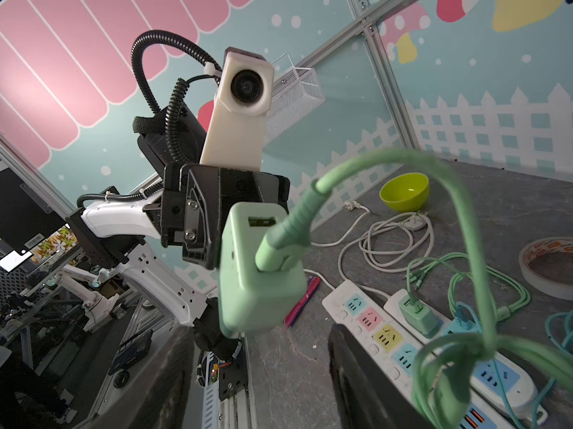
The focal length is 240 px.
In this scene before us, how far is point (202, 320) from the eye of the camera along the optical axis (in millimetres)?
501

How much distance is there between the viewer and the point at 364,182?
89.4 centimetres

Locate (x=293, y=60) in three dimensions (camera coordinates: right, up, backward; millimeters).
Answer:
(16, 420, -699)

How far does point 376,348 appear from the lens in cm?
41.1

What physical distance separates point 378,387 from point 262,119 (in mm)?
165

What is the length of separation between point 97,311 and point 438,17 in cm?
171.6

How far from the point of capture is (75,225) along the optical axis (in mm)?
364

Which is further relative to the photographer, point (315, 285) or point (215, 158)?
point (315, 285)

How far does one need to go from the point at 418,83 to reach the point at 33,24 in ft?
3.315

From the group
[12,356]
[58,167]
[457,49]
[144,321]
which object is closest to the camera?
[457,49]

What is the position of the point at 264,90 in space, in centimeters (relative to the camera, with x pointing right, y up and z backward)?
(-1.7, 8.3, -17.0)

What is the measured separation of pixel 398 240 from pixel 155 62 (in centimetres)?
75.6

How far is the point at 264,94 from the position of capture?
171mm

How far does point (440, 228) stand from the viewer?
0.561 m

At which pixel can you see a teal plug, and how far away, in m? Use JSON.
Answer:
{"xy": [463, 323], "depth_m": 0.332}

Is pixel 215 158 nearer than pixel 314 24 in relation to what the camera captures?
Yes

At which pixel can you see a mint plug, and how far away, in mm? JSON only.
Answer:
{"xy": [417, 314], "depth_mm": 372}

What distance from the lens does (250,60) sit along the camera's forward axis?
15.8 centimetres

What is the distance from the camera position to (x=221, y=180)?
6.62 inches
